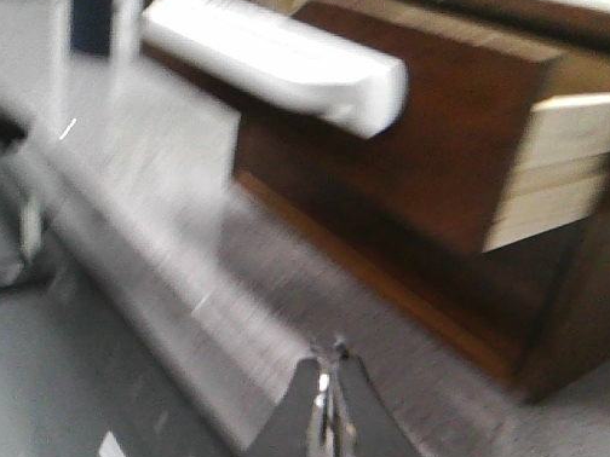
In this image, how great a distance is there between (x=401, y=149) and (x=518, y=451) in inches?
6.67

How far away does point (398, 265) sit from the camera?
40.2cm

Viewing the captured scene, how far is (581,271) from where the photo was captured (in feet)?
0.976

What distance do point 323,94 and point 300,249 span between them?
0.229 m

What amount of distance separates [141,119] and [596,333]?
1.798ft

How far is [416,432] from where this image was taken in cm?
30.2

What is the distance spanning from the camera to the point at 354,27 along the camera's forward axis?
0.270 meters

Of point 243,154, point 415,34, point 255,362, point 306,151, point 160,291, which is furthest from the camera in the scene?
point 243,154

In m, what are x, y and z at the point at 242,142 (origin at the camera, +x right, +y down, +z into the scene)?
(-0.058, -0.081, 0.558)

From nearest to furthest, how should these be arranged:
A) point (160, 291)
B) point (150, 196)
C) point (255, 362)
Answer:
point (255, 362) < point (160, 291) < point (150, 196)

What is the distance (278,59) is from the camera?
265 mm

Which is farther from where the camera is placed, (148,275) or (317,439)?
(148,275)

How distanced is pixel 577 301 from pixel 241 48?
212 mm

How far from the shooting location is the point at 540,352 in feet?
1.049

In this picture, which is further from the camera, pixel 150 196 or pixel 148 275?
pixel 150 196

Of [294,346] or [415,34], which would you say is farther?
[294,346]

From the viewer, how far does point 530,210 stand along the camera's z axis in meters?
0.249

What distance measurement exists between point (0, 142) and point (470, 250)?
1.263ft

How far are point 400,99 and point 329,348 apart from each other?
169mm

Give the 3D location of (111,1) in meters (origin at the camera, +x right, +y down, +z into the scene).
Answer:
(-0.277, -0.326, 0.879)

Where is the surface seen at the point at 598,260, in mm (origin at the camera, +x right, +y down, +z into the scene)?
(149, 16, 295)

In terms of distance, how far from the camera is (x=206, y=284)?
1.330 ft

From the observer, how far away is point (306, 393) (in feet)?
0.313
